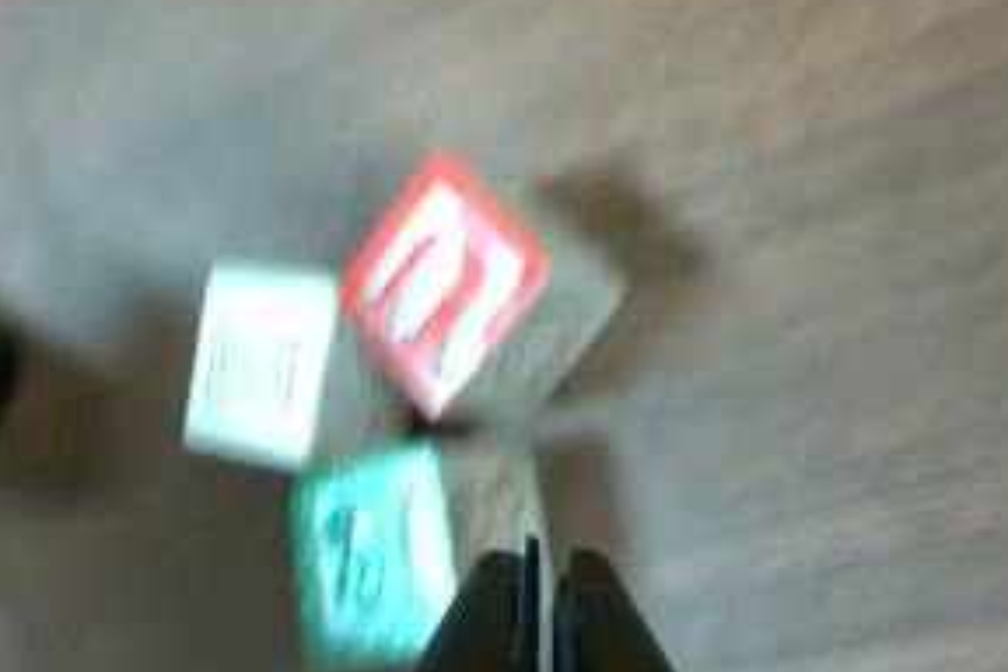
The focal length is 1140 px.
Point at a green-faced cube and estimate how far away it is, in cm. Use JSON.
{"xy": [425, 505], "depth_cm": 17.4}
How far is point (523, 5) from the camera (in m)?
0.218
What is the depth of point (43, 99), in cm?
28.0
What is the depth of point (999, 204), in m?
0.171
